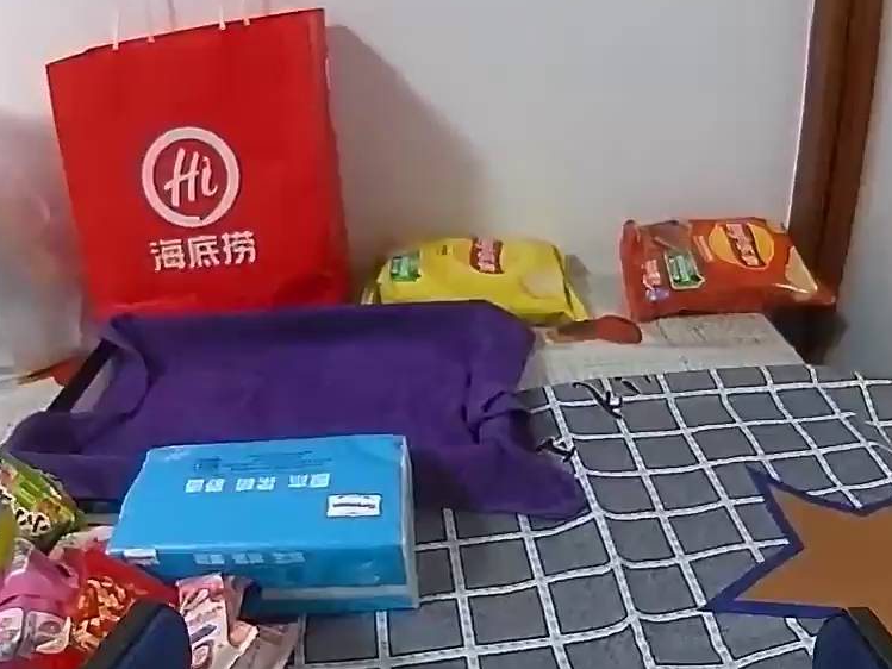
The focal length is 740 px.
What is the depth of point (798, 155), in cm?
68.3
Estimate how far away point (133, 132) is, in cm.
50.4
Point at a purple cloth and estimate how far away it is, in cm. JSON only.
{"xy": [431, 375], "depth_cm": 55.1}
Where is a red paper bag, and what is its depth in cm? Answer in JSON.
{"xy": [193, 138], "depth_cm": 51.4}
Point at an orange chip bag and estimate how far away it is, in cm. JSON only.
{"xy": [710, 262], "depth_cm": 65.4}
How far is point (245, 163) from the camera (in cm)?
53.1
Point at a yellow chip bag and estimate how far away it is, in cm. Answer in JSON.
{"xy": [511, 273], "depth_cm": 63.3}
